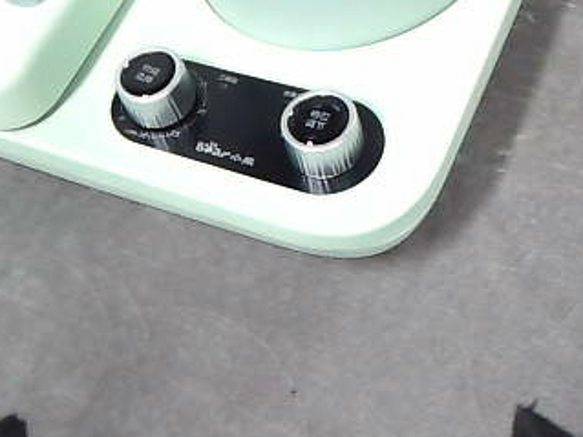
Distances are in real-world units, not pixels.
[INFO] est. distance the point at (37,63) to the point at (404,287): 19.9 cm
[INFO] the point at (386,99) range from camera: 36.6 cm
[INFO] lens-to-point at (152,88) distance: 36.8 cm
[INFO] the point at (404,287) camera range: 38.0 cm
